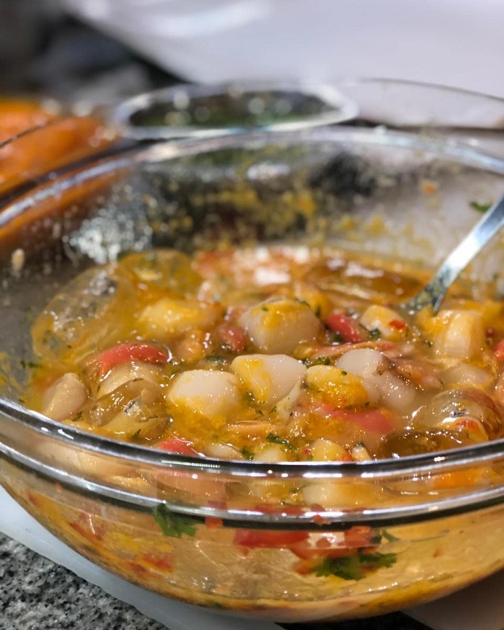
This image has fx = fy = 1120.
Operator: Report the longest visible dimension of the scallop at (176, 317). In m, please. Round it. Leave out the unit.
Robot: 0.03
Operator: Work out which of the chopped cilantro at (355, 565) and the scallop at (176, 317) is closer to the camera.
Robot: chopped cilantro
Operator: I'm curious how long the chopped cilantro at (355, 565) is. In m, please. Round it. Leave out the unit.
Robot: 0.02
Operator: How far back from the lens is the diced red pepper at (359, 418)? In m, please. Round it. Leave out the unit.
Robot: 0.33
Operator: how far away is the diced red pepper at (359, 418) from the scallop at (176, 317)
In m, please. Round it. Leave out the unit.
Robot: 0.09
